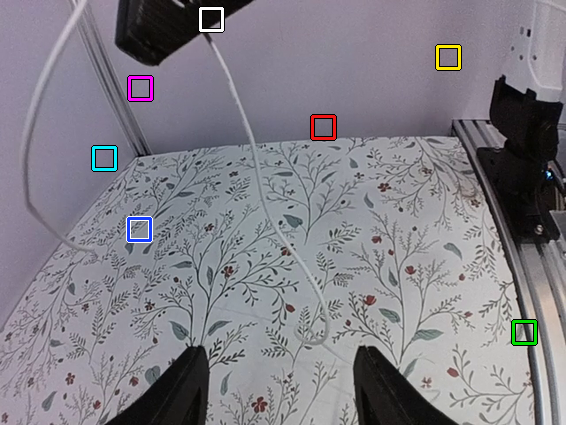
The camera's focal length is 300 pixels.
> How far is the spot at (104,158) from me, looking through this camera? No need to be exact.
24 inches
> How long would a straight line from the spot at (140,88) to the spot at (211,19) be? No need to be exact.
26 inches
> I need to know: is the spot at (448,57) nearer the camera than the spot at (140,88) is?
yes
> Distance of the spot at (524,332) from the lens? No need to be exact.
8 inches
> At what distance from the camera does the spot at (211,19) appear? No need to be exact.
3 inches
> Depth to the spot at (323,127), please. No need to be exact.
23 inches
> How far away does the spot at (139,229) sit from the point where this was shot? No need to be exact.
18 inches
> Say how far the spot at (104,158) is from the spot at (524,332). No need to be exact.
32 inches
